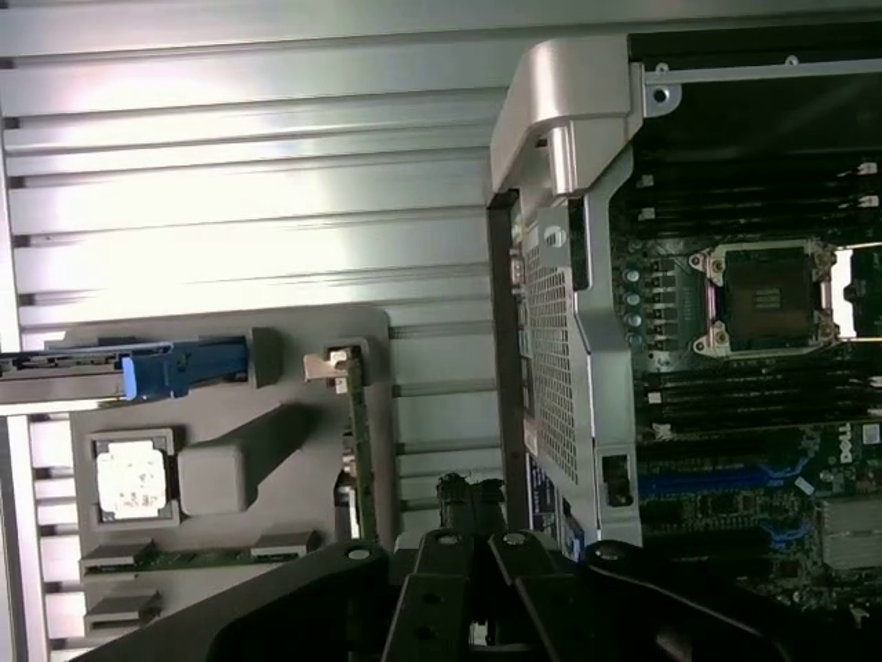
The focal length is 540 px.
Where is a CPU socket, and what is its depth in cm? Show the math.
Position in the image: (766, 293)
Opposite edges: (706, 301), (830, 297)
Span in the image = √((830 − 706)² + (301 − 297)²) = 124 px
Real span ≈ 8.2 cm
Distance = focal length × real span ÷ span in the image = 540 × 8.2 ÷ 124 = 35.7 cm
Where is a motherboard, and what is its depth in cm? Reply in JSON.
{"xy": [749, 261], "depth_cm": 35.4}
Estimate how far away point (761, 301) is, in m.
0.355
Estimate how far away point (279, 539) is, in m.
0.356
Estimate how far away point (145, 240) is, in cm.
36.8
